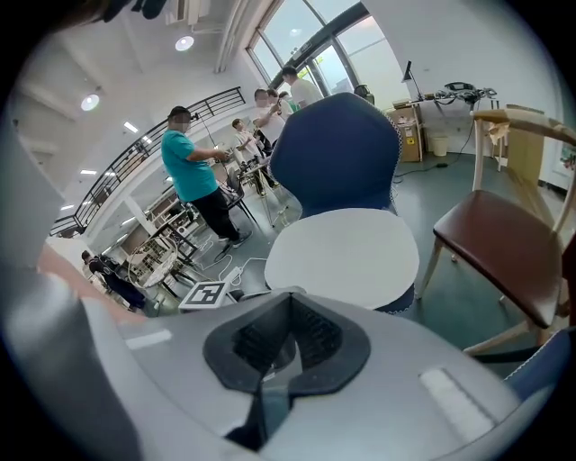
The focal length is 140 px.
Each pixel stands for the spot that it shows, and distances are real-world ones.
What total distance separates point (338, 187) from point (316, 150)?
5.79 inches

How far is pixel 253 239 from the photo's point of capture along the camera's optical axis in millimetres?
1507

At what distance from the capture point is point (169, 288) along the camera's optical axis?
4.154 feet

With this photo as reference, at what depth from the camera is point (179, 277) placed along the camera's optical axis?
1.713 m

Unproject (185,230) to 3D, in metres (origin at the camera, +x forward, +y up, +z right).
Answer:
(3.600, -0.117, -3.237)

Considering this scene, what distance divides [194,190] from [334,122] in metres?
1.187

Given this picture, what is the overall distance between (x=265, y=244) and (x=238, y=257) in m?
0.337

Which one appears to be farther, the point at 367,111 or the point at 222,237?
the point at 222,237

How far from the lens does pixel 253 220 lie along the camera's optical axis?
76.72 inches

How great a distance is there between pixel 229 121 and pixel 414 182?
16.160ft

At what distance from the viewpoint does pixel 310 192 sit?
19.96 inches

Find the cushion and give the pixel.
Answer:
(346, 252)

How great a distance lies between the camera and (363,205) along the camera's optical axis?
454 millimetres

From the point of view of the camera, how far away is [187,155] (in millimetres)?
822

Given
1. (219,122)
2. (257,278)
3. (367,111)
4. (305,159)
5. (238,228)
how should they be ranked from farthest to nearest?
(219,122), (238,228), (257,278), (305,159), (367,111)

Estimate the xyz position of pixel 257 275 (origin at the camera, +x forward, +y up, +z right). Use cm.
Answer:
(104.8, -38.7, -26.5)

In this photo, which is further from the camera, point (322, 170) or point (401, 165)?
point (401, 165)

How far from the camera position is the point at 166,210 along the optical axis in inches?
143.12
